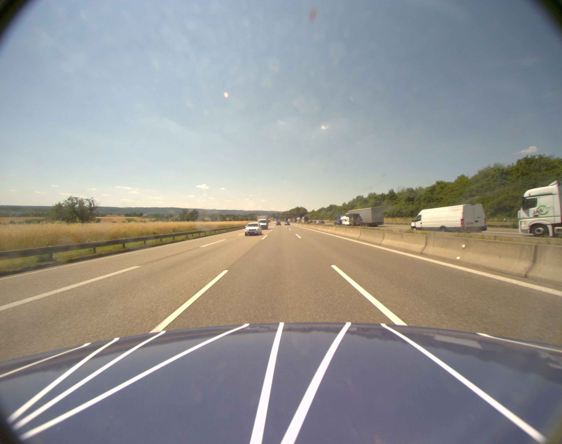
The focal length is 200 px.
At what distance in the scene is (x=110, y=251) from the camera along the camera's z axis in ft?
39.5

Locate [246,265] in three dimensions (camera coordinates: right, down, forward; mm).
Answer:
(-1415, 1639, 7791)

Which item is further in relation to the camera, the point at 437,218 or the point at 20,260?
the point at 437,218

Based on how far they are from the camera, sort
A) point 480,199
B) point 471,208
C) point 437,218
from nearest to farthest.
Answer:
1. point 471,208
2. point 437,218
3. point 480,199

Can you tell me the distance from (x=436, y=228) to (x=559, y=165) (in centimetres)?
3463

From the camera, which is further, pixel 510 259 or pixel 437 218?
pixel 437 218

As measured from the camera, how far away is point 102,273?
7.34 metres

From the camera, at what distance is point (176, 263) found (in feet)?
28.6

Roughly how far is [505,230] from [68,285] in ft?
112

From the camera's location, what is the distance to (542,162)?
3208 centimetres

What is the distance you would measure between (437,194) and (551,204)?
44.0 metres

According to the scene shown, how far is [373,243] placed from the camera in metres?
12.5

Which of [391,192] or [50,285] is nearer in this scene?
[50,285]

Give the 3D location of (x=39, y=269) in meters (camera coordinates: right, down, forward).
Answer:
(-9.76, 1.80, 7.93)

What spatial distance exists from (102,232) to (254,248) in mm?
11895

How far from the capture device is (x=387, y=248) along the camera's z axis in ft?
35.6

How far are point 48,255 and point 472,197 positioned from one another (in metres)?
62.5

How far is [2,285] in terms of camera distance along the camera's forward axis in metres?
6.15

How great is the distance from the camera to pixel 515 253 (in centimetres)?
508

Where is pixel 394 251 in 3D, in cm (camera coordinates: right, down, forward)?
(575, 137, 1010)

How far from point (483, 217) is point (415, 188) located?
55.9 metres

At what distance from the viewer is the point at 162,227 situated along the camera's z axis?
2199cm

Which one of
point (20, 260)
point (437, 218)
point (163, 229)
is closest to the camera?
point (20, 260)
